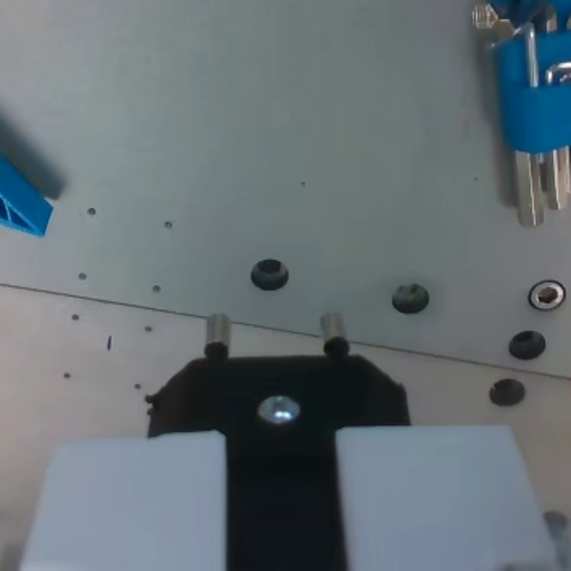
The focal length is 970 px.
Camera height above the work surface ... 40.1 centimetres.
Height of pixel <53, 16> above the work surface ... 0.0 centimetres.
